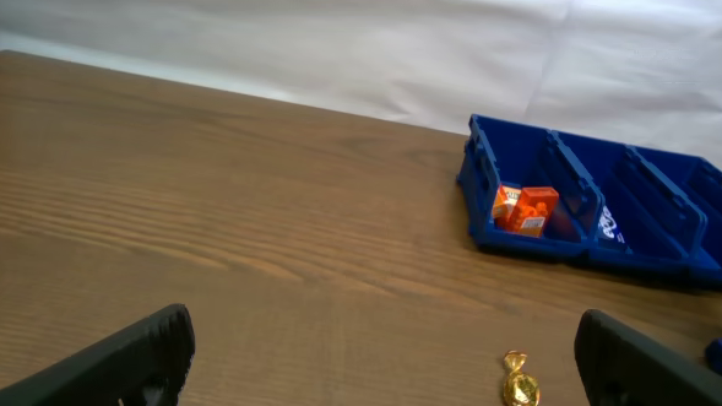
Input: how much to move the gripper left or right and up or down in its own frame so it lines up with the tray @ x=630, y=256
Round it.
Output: Go 23 cm right and 15 cm down.
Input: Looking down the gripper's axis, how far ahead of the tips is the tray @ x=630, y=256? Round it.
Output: The tray @ x=630, y=256 is 25 cm ahead.
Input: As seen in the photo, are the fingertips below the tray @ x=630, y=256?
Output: Yes.
